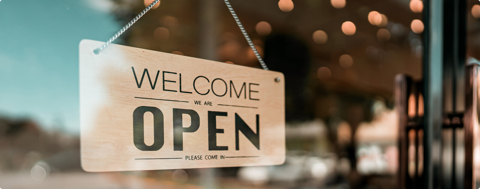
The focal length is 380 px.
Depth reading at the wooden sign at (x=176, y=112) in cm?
50.8
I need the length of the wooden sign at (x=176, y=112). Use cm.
27.0
